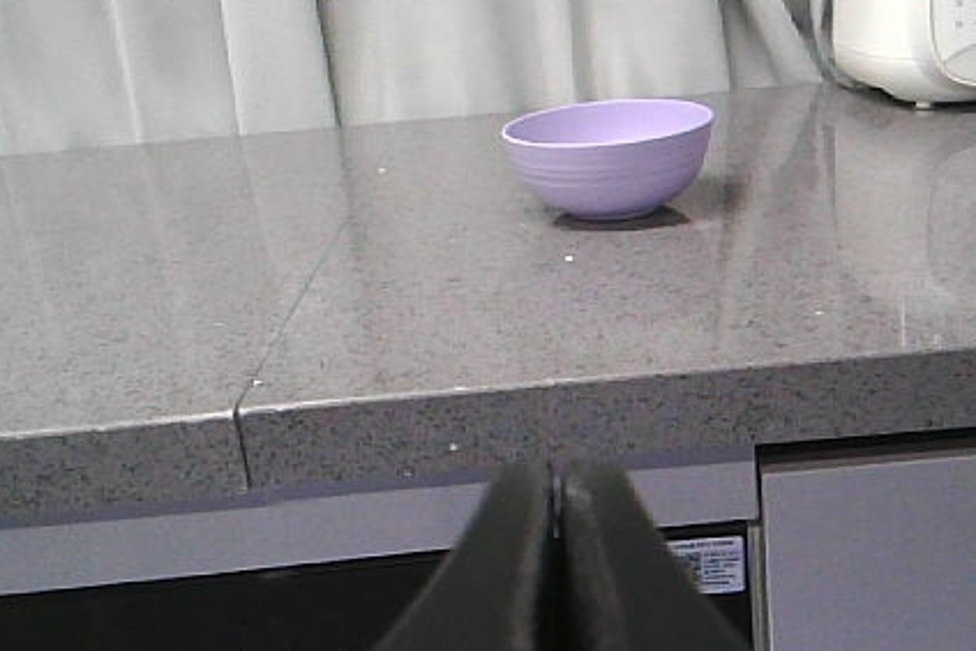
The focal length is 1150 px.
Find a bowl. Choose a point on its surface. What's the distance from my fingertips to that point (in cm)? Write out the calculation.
Where the fingertips would meet: at (563, 549), depth ≈ 12.0 cm
Bowl: at (603, 160), depth ≈ 67.4 cm
Ahead = object depth − fingertip depth = 67.4 − 12.0 = 55.4 cm
Right of the fingertips ≈ 2.4 cm
Down from the fingertips ≈ -8.9 cm
Total distance = √(ahead² + right² + down²) = √(55.4² + 2.4² + (-8.9)²) = 56.2 cm
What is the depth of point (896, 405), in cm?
51.1
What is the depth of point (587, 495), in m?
0.11
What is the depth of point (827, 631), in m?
0.56
